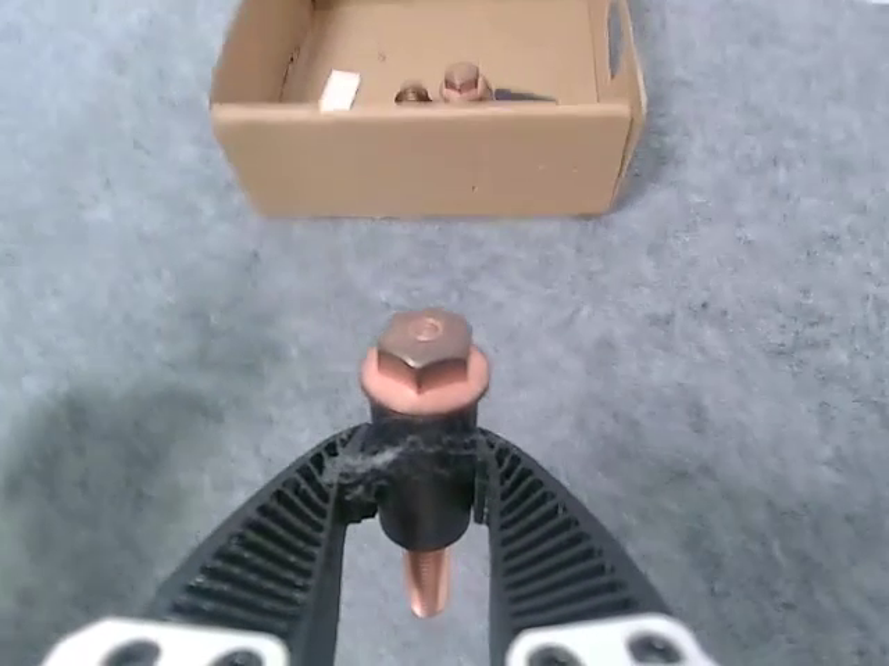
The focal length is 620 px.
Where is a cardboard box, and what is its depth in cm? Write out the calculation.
Location: (416, 160)
Edges: (211, 108), (646, 108)
Span in pixels = 646 - 211 = 435 px
True span ≈ 18.9 cm
Depth = focal length · true span / span in pixels = 620 · 18.9 / 435 = 26.9 cm
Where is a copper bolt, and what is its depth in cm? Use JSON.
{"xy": [424, 364], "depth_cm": 10.9}
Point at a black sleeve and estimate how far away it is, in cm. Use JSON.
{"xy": [416, 505], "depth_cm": 11.9}
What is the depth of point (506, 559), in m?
0.094
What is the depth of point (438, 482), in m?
0.116
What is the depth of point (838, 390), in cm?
26.9
